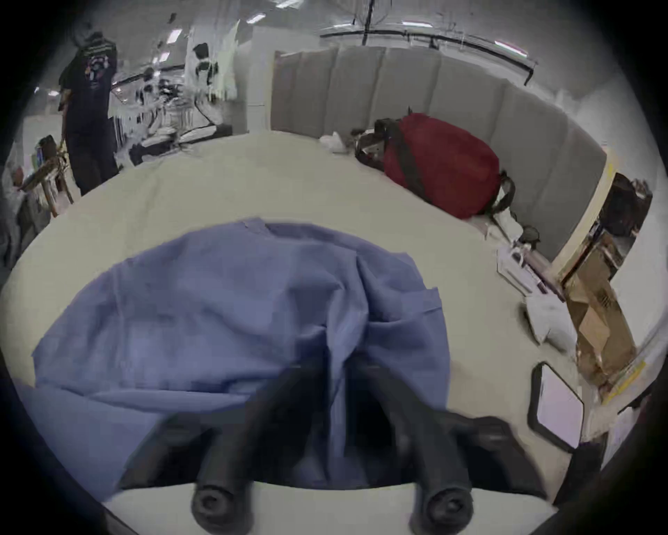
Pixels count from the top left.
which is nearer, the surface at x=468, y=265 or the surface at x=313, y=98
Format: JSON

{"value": "surface at x=468, y=265"}

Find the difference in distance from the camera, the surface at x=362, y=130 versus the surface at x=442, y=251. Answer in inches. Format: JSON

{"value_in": 6.6}

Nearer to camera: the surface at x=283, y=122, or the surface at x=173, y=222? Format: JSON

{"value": "surface at x=173, y=222"}

